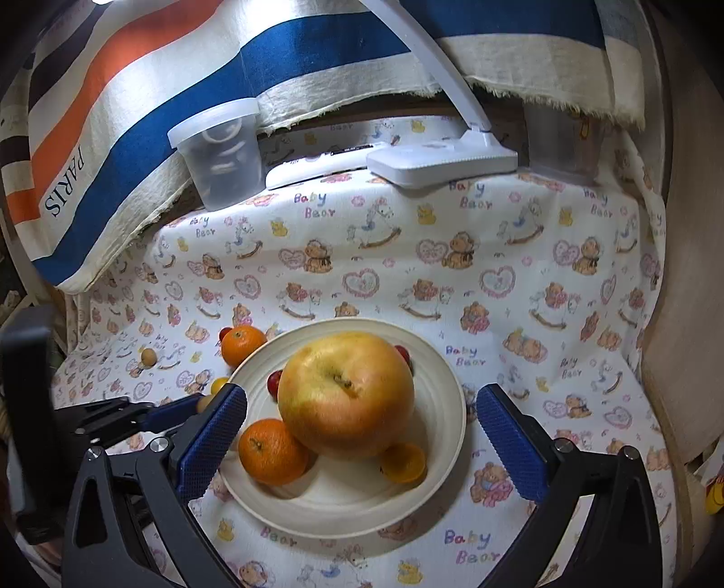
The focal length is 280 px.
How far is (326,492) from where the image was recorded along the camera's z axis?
16.0cm

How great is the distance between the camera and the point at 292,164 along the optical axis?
261 millimetres

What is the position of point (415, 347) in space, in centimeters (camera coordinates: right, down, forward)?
(4.6, 3.6, 23.5)

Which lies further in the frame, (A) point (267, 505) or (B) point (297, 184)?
(B) point (297, 184)

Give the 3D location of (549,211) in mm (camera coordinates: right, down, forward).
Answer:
(164, -82, 193)

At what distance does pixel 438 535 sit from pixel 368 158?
30.3cm

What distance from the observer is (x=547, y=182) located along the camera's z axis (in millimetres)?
187

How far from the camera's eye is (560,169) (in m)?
0.186

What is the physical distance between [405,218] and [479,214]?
0.063 m

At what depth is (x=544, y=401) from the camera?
0.695ft

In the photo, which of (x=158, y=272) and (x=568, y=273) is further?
(x=158, y=272)

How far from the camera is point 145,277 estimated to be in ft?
1.040

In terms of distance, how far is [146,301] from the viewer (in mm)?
343

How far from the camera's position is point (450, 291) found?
25.8cm

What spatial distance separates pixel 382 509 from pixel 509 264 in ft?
0.740

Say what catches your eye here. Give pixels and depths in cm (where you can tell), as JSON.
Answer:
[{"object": "apple", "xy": [346, 396], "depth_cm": 13.8}, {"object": "small yellow-orange fruit", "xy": [402, 462], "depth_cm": 15.3}, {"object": "clear tub", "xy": [221, 153]}, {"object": "plate", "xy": [340, 501], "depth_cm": 15.4}]

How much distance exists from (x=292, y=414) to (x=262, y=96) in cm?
29.3

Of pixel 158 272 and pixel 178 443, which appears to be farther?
pixel 158 272
